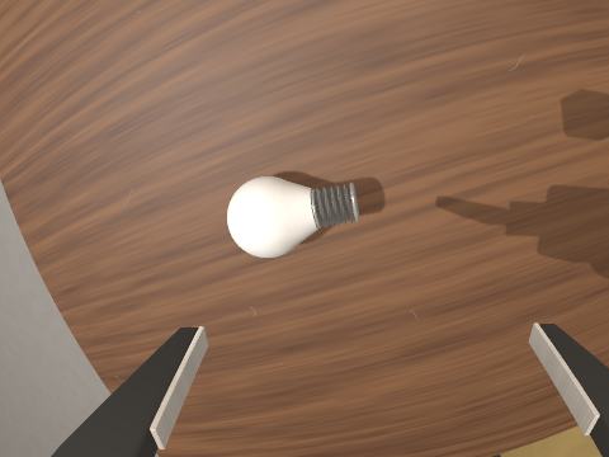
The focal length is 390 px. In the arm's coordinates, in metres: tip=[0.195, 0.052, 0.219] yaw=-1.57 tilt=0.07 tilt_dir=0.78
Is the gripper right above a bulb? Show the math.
Bulb: pixel (284, 213)
Spot straight below the gripper: (366, 186)
Offset right in the picture ≈ -0.047 m
Offset up in the picture ≈ -0.007 m
Picture right, in the arm's axes = (cos(yaw), sin(yaw)) = (cos(-1.57), sin(-1.57)) = (0.001, -1.000)
Picture up, in the arm's axes = (-sin(yaw), cos(yaw)) = (1.000, 0.001)
Move = offset right × picture right + offset up × picture up = -0.047 × (0.001, -1.000) + (-0.007) × (1.000, 0.001) = (-0.007, 0.047) m
Goal = tip + move = (0.195, 0.052) + (-0.007, 0.047) = (0.188, 0.099) m
Distance to move = √((-0.007)² + 0.047²) = 0.048 m
Lined up (within 0.02 m)? 0.048 ≥ 0.02, so no
